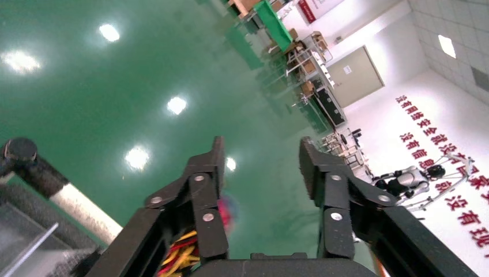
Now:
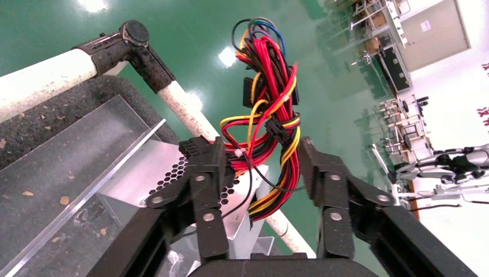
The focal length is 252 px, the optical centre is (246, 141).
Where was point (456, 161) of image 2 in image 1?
[391, 184]
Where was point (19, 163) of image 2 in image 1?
out of view
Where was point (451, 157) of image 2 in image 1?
[386, 181]
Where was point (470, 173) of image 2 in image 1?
[403, 194]
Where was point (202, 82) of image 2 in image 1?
[141, 142]
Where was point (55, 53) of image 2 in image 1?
out of view
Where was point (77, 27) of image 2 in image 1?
out of view
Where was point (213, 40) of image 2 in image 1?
[151, 98]
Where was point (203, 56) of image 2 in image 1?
[142, 115]
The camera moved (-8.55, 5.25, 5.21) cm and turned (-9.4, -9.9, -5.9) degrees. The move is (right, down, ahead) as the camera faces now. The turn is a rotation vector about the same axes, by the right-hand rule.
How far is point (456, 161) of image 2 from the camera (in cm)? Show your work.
In image 1: (391, 184)
Lens distortion: small
Without the rotation = (391, 184) rotated by (9.4, 9.9, 5.9) degrees = (448, 163)
Disparity in x = 448 - 456 = -8 px, too small to triangulate
Estimated depth ~ 361.4 cm
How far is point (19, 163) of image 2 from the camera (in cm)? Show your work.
In image 1: out of view, so can't triangulate
Estimated depth ~ 23.1 cm
